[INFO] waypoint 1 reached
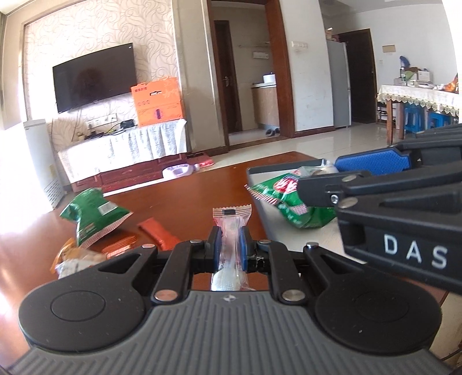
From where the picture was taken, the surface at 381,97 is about 201 centimetres away.
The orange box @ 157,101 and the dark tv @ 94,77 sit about 83 centimetres from each other.
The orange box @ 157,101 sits 172 centimetres from the camera.
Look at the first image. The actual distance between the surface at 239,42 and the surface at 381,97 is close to 260 centimetres.
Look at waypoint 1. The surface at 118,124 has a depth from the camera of 202 centimetres.
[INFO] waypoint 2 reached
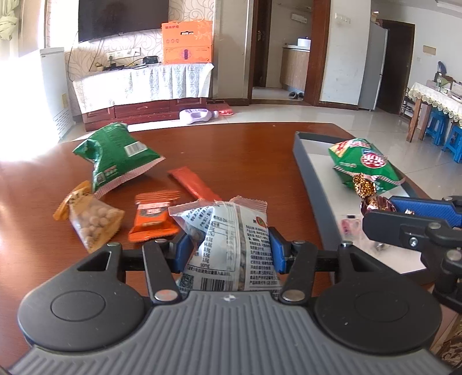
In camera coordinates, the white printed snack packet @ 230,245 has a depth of 11 centimetres.
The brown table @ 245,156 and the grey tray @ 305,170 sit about 12 centimetres from each other.
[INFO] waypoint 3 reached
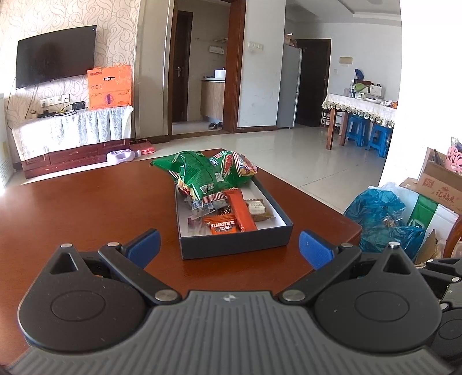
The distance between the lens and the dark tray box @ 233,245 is 32 centimetres.
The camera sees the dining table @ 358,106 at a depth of 217 centimetres.
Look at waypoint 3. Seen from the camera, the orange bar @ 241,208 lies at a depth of 38 centimetres.
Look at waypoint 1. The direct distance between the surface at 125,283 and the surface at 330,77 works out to 360 centimetres.
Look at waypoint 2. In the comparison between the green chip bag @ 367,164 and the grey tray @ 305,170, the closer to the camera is the green chip bag.
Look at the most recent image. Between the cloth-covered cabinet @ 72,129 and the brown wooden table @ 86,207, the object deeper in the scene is the cloth-covered cabinet.
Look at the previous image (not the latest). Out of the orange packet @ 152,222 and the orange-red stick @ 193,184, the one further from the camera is the orange-red stick.
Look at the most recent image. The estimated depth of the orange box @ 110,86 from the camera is 156 centimetres.
